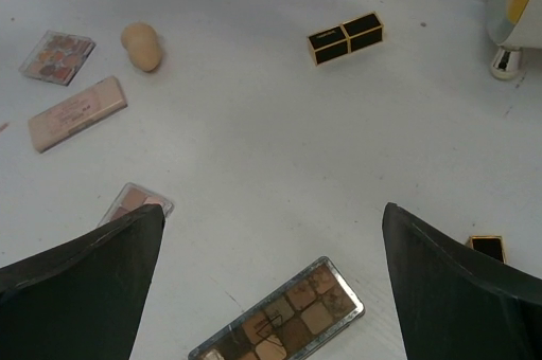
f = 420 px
In this image, the depth of the brown palette is roughly 30.9cm.
